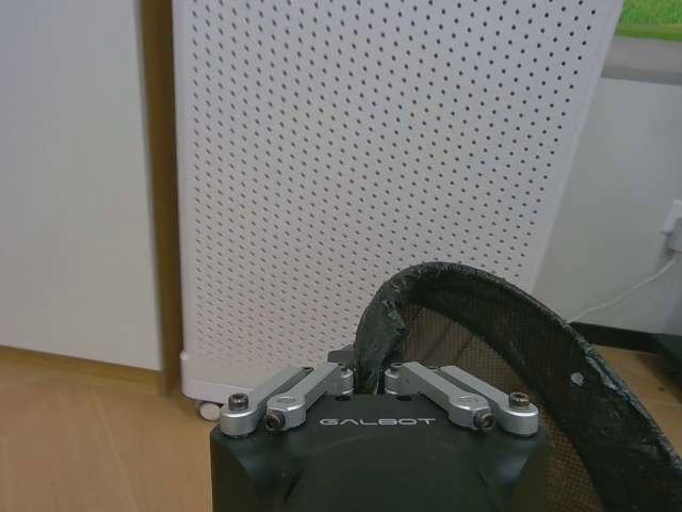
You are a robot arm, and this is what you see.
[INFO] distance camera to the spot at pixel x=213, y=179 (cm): 60
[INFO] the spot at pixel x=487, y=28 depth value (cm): 49
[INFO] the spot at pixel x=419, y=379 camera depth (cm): 17
